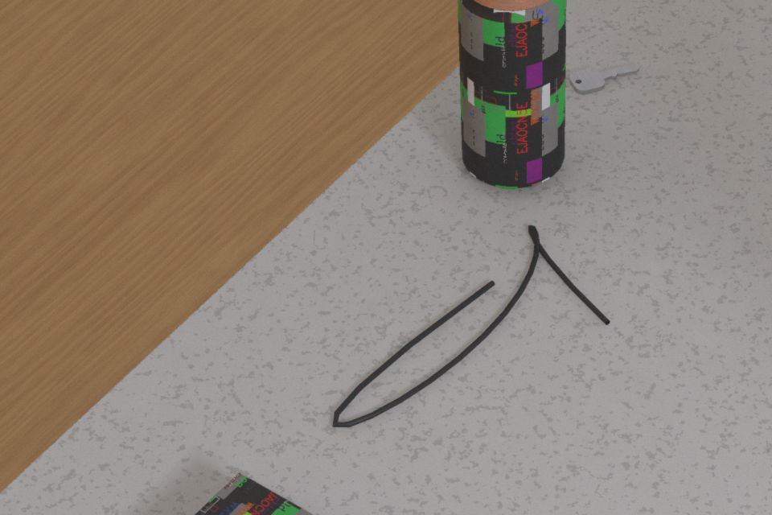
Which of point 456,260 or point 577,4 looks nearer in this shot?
point 456,260

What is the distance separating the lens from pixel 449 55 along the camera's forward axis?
296.6 centimetres

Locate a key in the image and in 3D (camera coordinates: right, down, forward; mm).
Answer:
(597,79), at (133, -111, 1544)

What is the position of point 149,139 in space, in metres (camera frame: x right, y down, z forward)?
(-0.275, -0.137, 2.876)

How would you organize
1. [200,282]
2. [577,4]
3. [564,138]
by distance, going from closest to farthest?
[564,138] → [577,4] → [200,282]

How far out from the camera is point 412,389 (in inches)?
53.38

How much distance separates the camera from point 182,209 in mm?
2784

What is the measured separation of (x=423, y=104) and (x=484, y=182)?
90 millimetres

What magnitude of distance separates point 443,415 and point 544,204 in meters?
0.180

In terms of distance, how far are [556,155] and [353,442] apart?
0.240 metres

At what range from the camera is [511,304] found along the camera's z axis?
1.401 meters

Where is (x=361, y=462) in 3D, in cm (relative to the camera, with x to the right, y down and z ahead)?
(-1.3, 11.0, 132.2)

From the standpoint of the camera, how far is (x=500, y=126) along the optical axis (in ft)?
4.715

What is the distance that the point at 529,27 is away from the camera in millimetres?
1388

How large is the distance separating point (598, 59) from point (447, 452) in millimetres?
347

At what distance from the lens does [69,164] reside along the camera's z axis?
2.849m

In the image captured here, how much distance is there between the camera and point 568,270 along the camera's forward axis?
142.4 centimetres

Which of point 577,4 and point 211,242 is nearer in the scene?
point 577,4
